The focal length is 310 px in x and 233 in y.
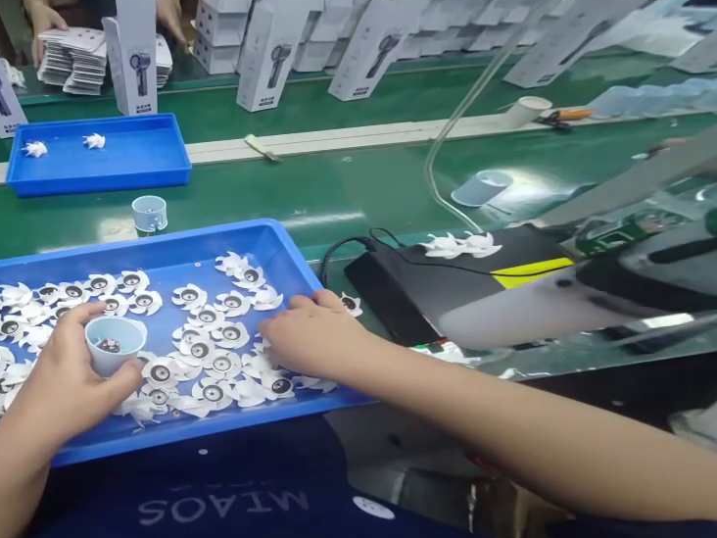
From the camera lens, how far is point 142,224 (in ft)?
1.370

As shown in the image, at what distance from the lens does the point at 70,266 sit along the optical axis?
29.8 centimetres

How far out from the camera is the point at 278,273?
434 mm

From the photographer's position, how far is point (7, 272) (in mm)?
250

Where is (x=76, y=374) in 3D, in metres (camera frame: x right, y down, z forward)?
(-0.164, 0.091, 0.143)

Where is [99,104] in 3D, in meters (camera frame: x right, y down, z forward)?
(-0.706, -0.707, 0.802)

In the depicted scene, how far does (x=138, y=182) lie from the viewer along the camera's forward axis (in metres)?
0.480

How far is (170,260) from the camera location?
1.277ft

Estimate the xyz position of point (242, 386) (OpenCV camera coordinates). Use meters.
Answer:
(-0.102, 0.169, 0.324)

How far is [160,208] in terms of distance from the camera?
1.382 ft

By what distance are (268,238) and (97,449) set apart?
372 millimetres

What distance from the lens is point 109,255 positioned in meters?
0.329

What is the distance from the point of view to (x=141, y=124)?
576mm
